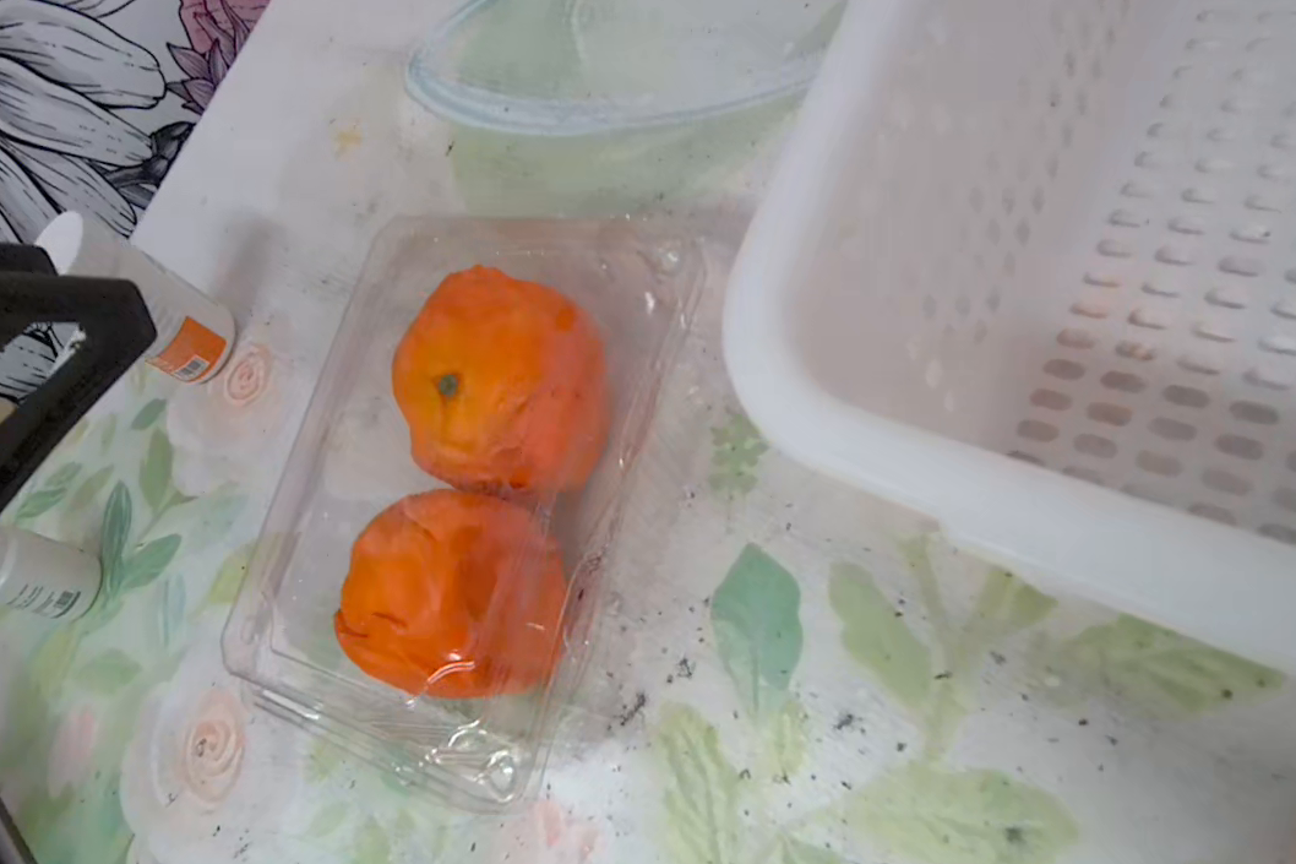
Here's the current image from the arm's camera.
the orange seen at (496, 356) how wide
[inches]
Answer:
3.1 in.
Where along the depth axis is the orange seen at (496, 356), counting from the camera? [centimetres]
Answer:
28.1 cm.
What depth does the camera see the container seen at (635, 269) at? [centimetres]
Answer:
32.7 cm.
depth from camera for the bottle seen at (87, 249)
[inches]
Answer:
14.3 in.
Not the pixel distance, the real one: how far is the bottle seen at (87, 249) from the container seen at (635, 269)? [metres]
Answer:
0.245 m.
